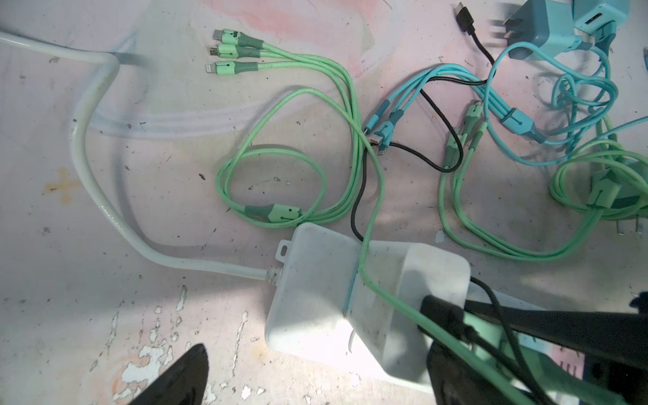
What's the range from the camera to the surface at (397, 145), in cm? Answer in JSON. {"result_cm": 20.0}
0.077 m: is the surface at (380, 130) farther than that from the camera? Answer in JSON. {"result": true}
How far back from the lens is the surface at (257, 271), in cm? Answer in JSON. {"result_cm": 17.0}
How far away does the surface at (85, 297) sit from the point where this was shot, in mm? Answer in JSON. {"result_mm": 151}
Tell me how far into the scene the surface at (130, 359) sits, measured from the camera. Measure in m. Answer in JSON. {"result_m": 0.151}
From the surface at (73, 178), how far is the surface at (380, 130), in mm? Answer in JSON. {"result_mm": 226}
